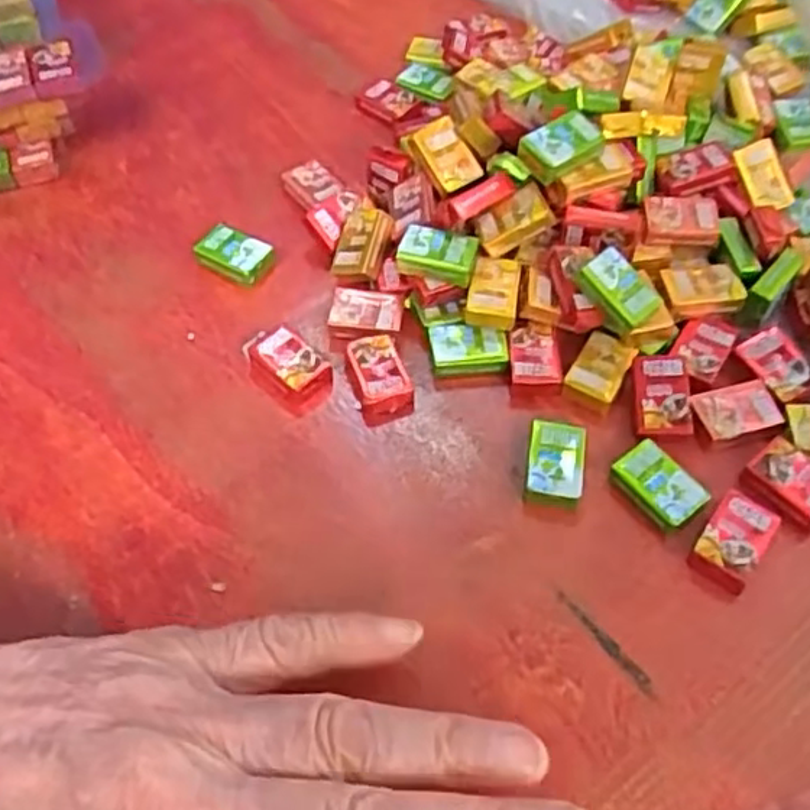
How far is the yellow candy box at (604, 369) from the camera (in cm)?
27.6
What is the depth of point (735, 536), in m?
0.24
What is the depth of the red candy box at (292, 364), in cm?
28.1
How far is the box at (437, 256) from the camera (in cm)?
28.7
